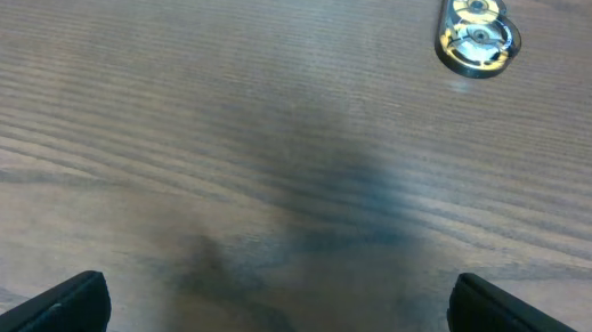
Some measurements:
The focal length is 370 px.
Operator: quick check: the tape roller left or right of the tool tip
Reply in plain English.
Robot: Going by the photo, right.
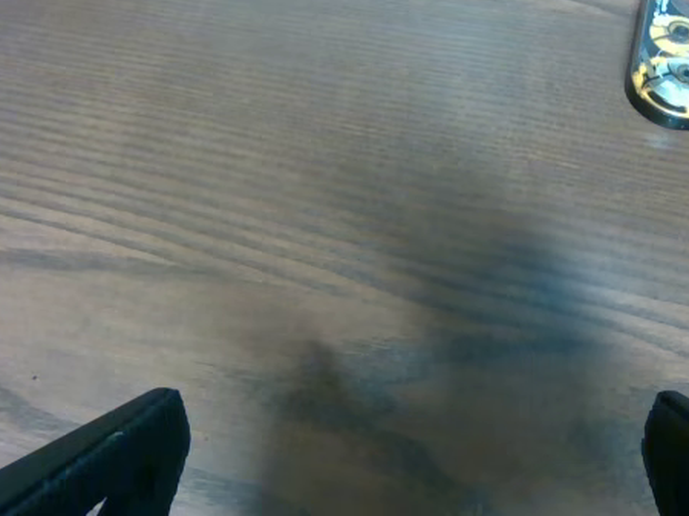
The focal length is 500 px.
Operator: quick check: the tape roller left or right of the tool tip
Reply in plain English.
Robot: Going by the photo, right.
